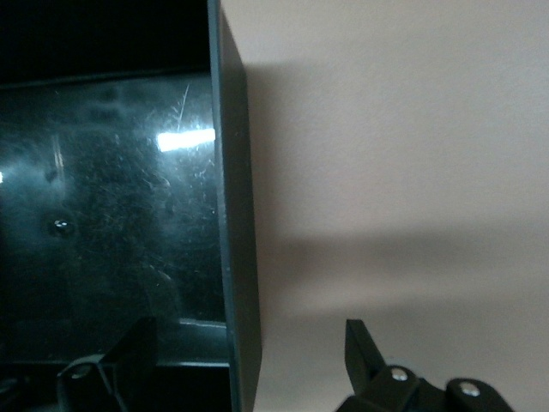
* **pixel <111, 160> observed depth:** 10.3 inches.
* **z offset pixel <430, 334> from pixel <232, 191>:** 3.5 inches.
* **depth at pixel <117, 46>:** 8.1 inches.
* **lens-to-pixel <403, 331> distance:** 9.4 inches.
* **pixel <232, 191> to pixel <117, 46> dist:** 5.4 inches.
